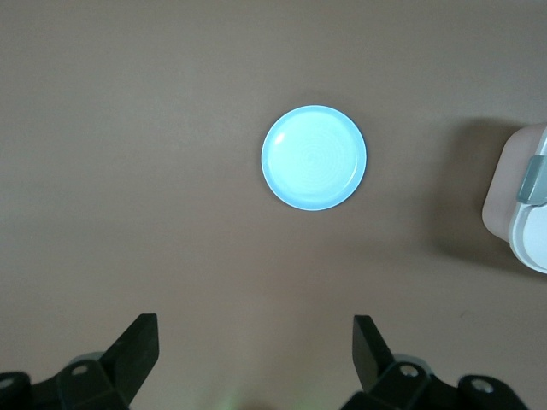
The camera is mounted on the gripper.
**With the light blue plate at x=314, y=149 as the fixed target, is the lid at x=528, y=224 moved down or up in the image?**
up

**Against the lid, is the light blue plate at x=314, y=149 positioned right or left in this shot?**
left

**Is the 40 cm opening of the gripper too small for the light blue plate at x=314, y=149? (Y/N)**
N

